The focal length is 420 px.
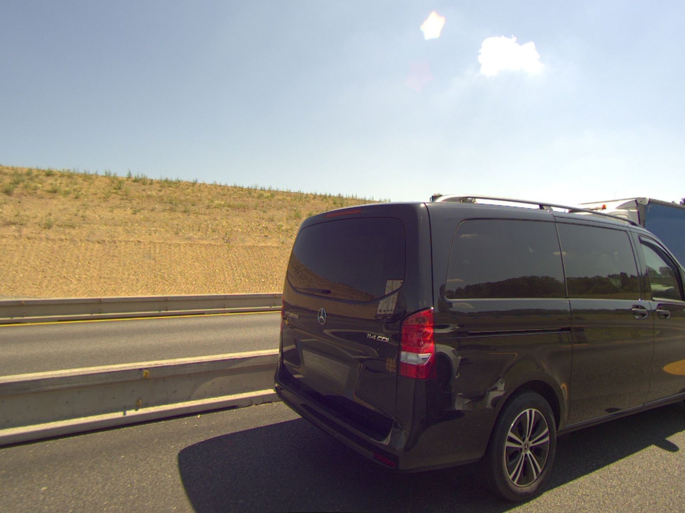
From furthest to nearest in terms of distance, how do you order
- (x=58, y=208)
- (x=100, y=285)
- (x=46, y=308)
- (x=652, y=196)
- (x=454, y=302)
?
(x=58, y=208)
(x=100, y=285)
(x=652, y=196)
(x=46, y=308)
(x=454, y=302)

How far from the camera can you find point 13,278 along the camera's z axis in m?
26.5

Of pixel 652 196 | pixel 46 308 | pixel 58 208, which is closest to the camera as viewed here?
pixel 46 308

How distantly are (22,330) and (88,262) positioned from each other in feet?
86.0

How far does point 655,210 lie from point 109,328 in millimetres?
20253

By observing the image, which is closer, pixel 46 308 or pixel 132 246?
pixel 46 308

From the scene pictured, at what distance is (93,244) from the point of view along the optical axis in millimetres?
32453

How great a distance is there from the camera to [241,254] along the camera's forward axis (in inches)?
71.1

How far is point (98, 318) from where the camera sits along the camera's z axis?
9246mm

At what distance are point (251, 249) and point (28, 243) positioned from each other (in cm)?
3642

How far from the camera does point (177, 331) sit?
25.9ft

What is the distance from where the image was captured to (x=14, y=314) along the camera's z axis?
8.75 meters

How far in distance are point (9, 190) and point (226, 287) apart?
48.5 meters

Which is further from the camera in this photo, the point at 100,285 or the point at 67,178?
the point at 67,178

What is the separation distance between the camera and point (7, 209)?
36.0 meters

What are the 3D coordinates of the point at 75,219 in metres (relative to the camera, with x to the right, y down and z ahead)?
(-24.90, -3.32, 37.92)

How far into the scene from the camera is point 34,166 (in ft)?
143

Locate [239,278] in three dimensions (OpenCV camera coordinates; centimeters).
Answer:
(-45, 9, 180)

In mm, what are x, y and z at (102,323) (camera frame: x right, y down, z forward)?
(-5130, 1378, 8740)

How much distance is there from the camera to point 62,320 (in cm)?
881

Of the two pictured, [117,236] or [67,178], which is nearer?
[117,236]

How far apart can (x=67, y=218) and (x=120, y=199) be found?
6.70m

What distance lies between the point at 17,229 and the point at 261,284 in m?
38.0
